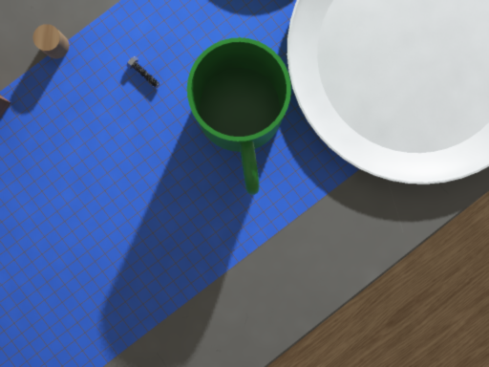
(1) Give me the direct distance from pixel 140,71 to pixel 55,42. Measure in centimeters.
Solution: 6.9
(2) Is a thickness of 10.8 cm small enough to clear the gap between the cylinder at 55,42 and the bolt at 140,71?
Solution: nope
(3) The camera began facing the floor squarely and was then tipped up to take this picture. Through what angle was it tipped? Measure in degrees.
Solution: 2
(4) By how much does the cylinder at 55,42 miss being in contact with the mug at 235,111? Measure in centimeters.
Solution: 11.3
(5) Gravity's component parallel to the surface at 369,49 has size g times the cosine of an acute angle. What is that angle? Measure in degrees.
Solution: 90
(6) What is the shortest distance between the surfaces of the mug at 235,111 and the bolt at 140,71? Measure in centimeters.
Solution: 3.2
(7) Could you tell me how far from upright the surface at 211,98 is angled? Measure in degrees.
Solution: 90
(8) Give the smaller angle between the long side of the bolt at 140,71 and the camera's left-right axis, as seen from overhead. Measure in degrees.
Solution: 43
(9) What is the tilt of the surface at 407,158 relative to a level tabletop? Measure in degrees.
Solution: 23
